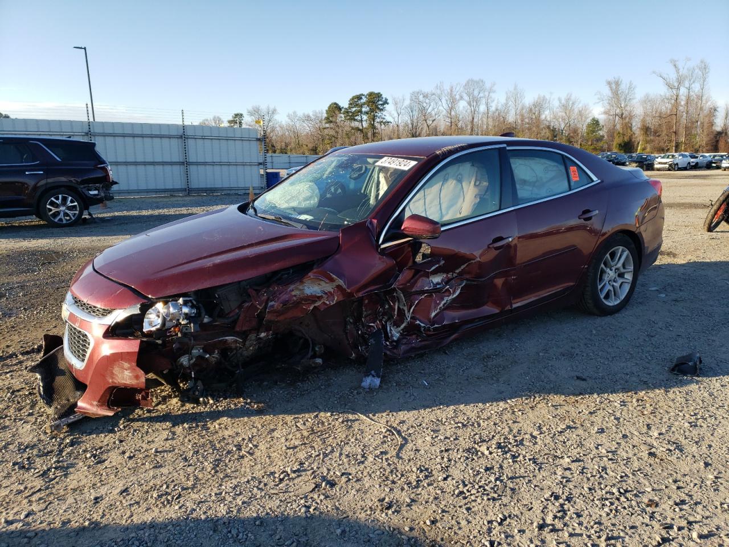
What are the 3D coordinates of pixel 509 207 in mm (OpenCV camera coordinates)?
(1129, -517, 4047)

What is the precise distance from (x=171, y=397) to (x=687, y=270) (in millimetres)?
6206

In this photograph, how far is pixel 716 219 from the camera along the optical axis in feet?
30.2

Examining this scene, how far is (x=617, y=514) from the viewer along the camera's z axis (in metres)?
2.32

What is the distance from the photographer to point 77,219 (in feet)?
36.8

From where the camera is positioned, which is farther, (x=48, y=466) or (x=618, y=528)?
(x=48, y=466)

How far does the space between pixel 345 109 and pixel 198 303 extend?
56122 millimetres

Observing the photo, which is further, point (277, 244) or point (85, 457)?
point (277, 244)

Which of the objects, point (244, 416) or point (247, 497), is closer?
point (247, 497)

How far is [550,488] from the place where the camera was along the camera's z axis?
2.50 m

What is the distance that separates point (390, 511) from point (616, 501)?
1050mm

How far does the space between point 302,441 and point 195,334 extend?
0.86 meters

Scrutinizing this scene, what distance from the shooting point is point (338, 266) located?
3.31m

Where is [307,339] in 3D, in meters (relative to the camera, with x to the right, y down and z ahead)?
(-0.38, 0.44, 3.48)

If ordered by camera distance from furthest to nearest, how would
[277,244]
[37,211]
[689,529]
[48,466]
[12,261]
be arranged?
[37,211], [12,261], [277,244], [48,466], [689,529]

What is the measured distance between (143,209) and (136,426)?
13.0m

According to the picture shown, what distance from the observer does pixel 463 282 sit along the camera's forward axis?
12.5ft

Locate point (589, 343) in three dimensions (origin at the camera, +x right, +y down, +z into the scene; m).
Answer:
(1.85, 0.57, 4.28)

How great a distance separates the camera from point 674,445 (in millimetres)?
2877

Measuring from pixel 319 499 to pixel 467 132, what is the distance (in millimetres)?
52965

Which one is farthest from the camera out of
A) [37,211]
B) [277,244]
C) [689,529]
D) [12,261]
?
[37,211]

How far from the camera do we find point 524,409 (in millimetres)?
3271

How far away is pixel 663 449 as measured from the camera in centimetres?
284
